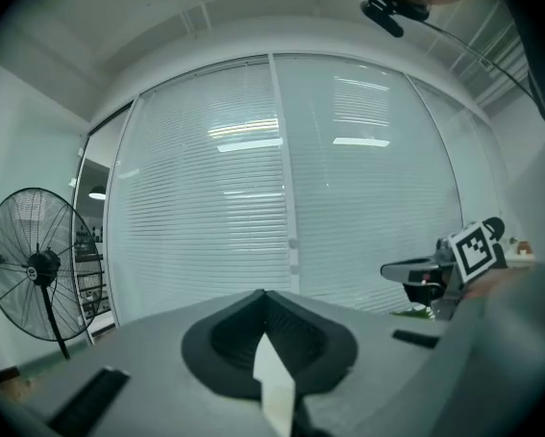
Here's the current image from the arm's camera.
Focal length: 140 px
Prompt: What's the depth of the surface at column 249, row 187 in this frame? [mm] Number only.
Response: 579

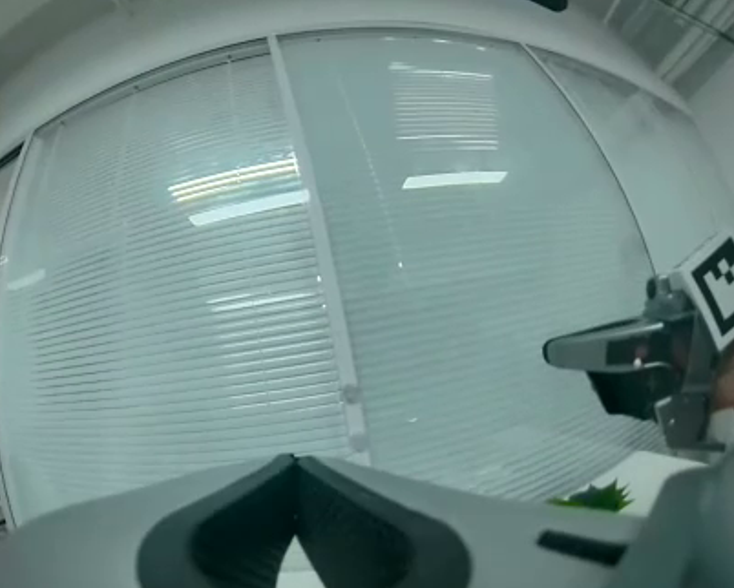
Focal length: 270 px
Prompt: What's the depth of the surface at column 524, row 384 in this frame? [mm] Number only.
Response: 594

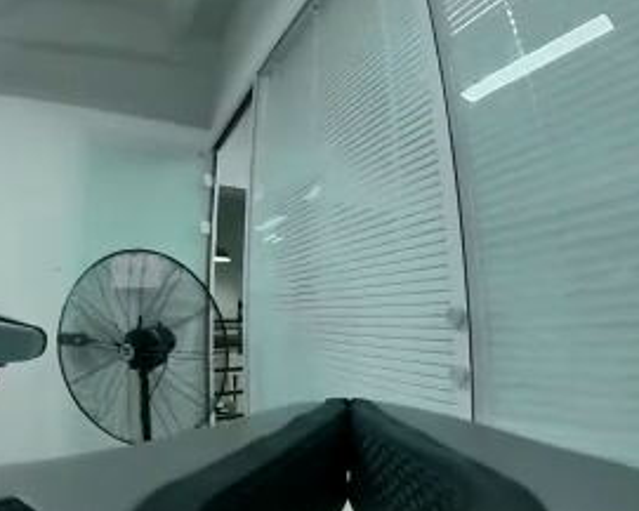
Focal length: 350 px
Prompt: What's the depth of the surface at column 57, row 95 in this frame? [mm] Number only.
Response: 1947

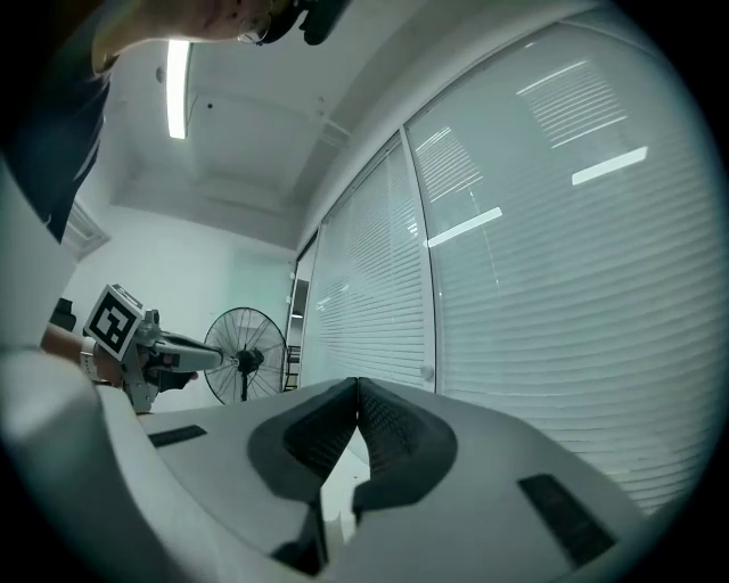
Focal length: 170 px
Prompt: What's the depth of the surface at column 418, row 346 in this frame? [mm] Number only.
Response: 462

